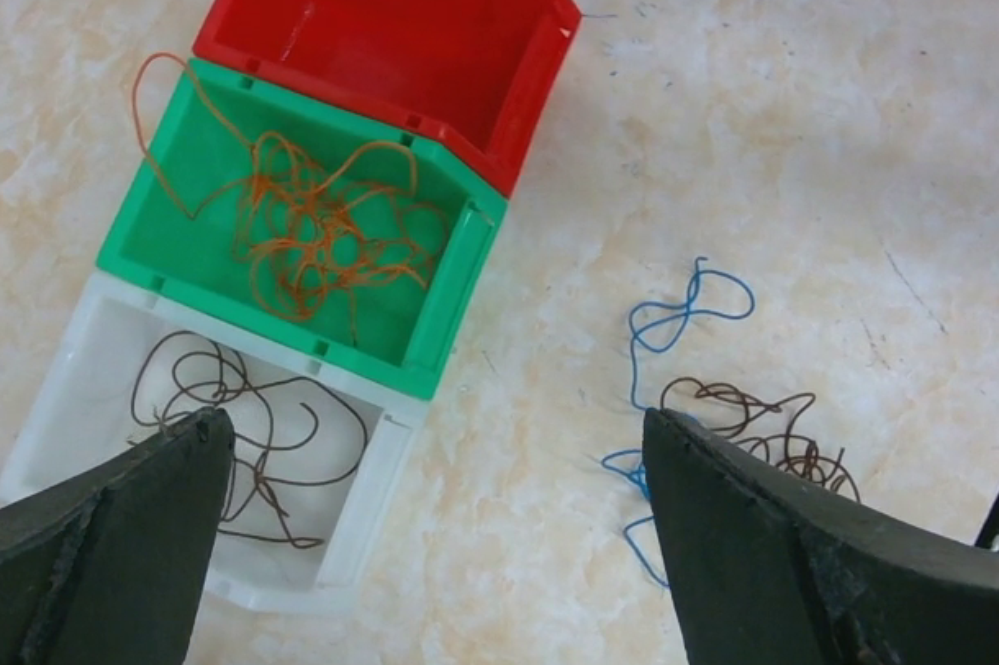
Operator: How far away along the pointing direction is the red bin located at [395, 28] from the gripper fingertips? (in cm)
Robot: 35.0
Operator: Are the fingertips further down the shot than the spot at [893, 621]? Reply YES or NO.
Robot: NO
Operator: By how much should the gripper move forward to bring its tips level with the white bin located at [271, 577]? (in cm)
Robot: 5.5
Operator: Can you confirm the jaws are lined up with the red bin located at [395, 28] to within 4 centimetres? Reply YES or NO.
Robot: NO
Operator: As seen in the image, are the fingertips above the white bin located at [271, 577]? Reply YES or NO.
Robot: YES
